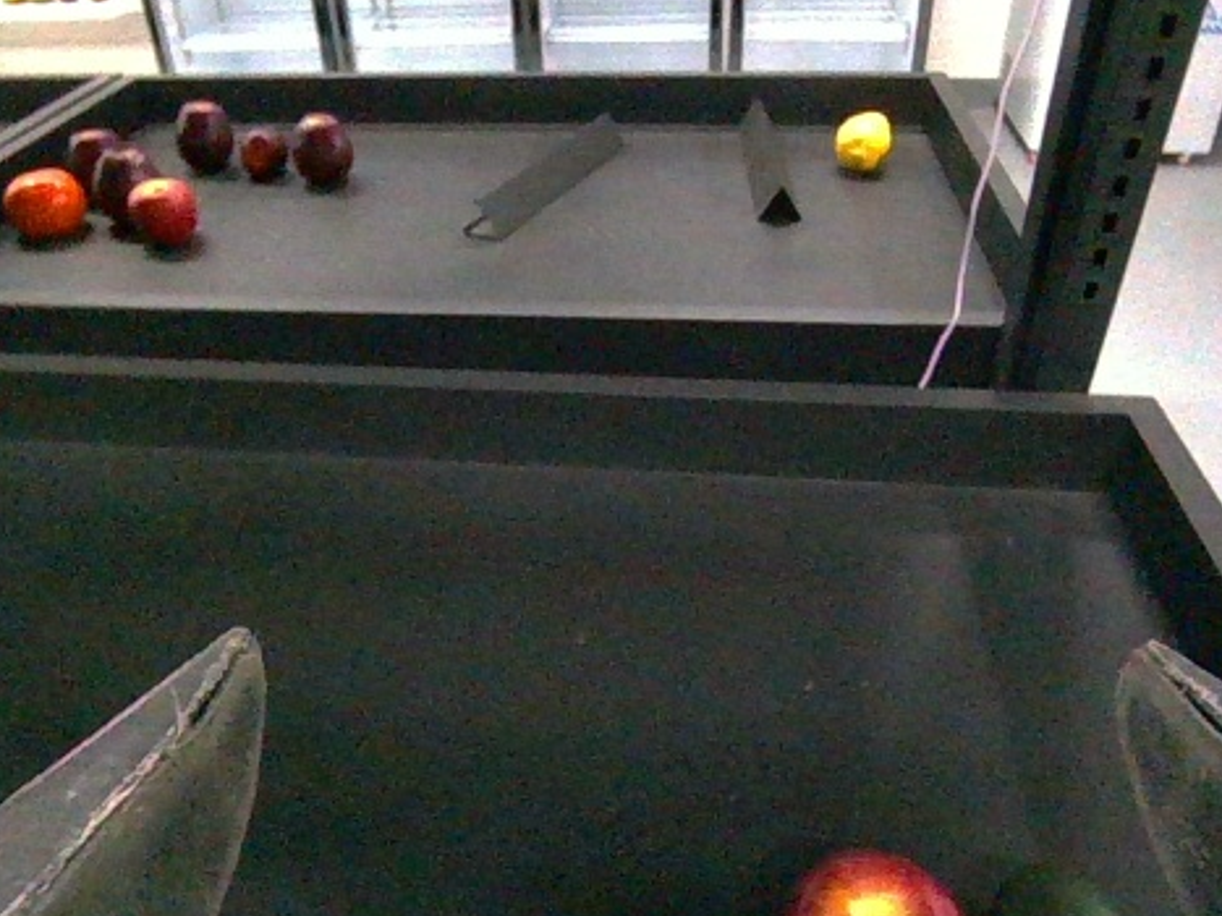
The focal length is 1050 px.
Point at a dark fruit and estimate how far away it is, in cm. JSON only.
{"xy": [323, 153], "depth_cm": 129.7}
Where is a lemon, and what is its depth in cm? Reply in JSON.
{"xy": [862, 140], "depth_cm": 127.6}
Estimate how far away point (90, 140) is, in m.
1.27
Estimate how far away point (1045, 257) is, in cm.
72.1
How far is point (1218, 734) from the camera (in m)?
0.09
